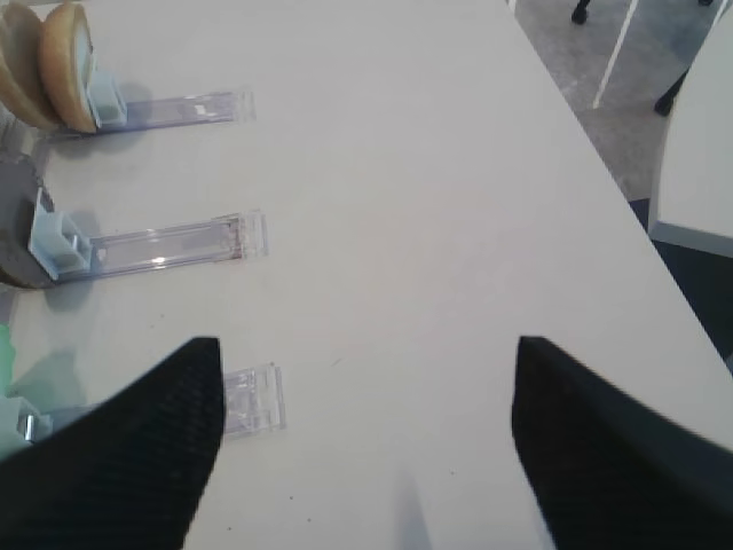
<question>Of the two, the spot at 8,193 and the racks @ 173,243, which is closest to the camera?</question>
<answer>The spot at 8,193.</answer>
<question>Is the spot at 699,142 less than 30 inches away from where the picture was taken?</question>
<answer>Yes.</answer>
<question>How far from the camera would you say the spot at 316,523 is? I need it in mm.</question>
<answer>Around 294 millimeters.</answer>
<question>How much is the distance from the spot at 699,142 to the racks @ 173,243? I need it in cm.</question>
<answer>Around 48.0 centimeters.</answer>
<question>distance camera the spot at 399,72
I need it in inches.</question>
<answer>Around 20.4 inches.</answer>
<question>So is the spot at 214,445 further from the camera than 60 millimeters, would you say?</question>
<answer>Yes.</answer>
